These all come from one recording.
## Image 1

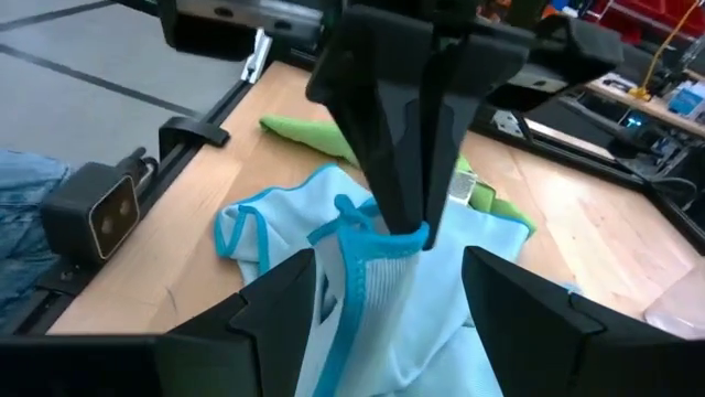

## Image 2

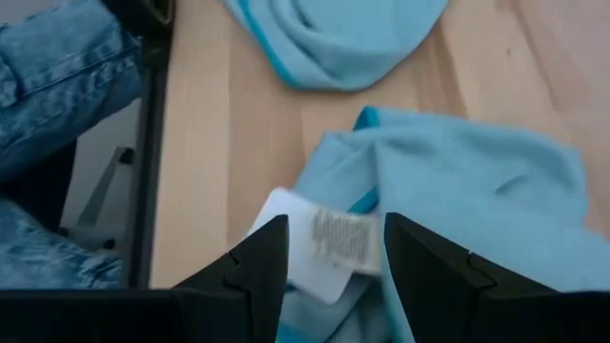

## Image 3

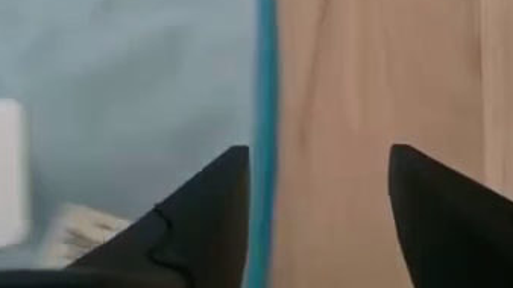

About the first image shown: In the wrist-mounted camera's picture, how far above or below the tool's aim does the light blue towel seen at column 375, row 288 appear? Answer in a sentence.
For the arm to point straight at the light blue towel seen at column 375, row 288, its up/down shift in the gripper's own frame is 8 millimeters down.
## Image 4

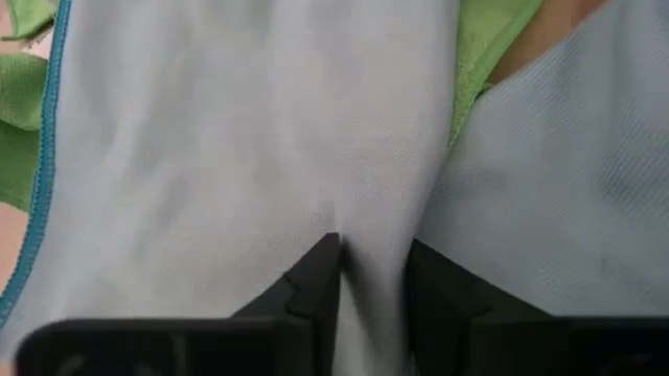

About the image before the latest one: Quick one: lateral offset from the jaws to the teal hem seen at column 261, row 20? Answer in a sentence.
Measured sideways from the fingers, the position of the teal hem seen at column 261, row 20 is 17 millimeters left.
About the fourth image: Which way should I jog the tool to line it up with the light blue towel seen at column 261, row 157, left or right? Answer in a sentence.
To center on the light blue towel seen at column 261, row 157, the arm must translate left.
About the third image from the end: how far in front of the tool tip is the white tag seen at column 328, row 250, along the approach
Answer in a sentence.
The axial distance from the jaws to the white tag seen at column 328, row 250 is 14 millimeters.
